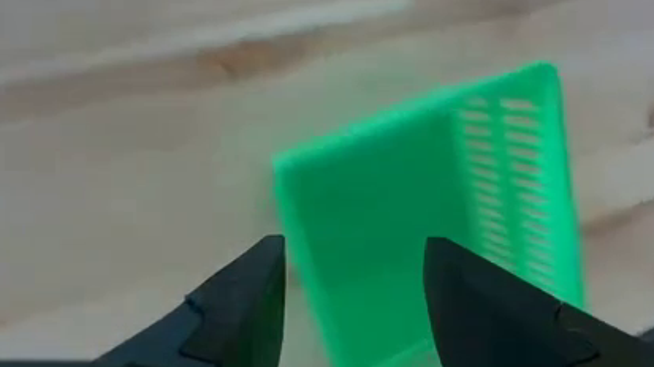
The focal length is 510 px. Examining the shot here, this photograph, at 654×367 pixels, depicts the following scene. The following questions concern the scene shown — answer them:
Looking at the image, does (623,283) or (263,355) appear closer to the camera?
(263,355)

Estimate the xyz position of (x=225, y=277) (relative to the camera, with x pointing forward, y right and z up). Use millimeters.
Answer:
(83, -16, -15)

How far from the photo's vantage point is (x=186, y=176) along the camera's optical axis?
8.30 inches

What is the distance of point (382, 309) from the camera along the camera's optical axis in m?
0.26

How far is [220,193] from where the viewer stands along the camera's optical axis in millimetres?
218

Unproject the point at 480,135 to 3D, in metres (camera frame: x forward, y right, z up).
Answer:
(0.250, 0.074, 0.024)

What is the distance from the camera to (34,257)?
0.20m

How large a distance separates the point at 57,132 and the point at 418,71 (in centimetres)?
15.4

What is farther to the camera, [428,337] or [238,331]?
[428,337]

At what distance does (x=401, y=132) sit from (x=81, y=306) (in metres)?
0.16

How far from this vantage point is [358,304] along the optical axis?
0.834 ft

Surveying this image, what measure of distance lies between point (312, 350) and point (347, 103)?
0.404ft

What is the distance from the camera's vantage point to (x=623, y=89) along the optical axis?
283 mm

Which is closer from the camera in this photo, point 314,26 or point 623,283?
point 314,26

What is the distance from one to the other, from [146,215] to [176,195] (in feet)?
0.05

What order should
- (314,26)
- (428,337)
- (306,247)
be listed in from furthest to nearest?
(428,337), (306,247), (314,26)

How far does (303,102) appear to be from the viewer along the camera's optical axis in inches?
8.66

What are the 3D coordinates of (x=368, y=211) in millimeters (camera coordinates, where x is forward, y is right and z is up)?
(244, 19, -13)

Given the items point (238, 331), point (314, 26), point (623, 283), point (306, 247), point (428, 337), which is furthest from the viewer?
point (623, 283)

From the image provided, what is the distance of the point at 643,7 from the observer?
0.894ft

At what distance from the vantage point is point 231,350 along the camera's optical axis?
6.2 centimetres

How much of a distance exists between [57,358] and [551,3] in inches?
10.97

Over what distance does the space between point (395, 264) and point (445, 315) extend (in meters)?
0.16
